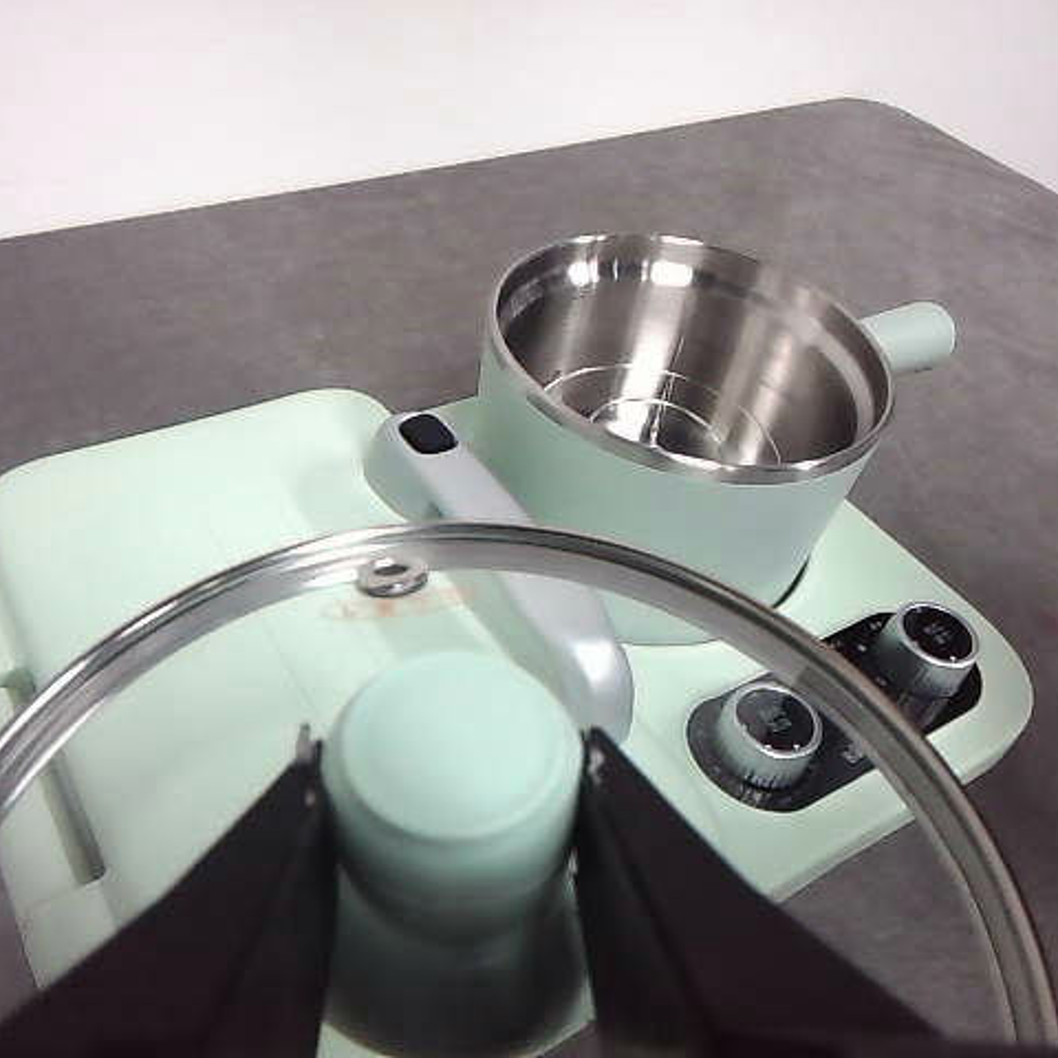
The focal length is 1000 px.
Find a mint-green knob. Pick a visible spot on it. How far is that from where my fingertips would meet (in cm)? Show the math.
Where the fingertips would meet: at (463, 770), depth ≈ 12.3 cm
Mint-green knob: at (450, 761), depth ≈ 10.9 cm
Forward = object depth - fingertip depth = 10.9 - 12.3 = -1.4 cm
Right of the fingertips ≈ -0.1 cm
Down from the fingertips ≈ -0.4 cm
Total distance = √(forward² + right² + down²) = √((-1.4)² + (-0.1)² + (-0.4)²) = 1.5 cm
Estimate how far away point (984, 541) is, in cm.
54.1
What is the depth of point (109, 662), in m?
0.171
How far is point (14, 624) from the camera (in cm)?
33.0
